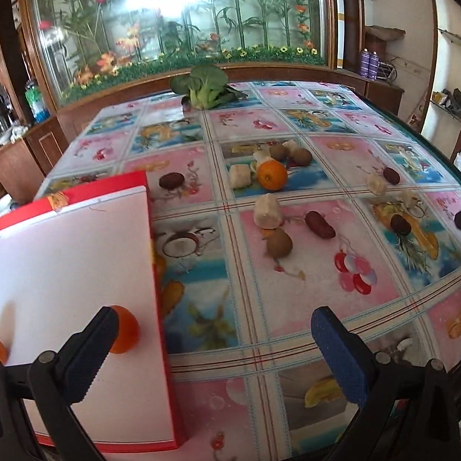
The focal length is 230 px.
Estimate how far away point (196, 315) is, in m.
0.159
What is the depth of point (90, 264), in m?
0.187
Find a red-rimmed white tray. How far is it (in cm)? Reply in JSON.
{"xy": [44, 270], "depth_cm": 18.5}
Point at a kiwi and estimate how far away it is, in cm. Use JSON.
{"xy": [279, 243], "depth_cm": 17.3}
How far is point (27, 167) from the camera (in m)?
1.013
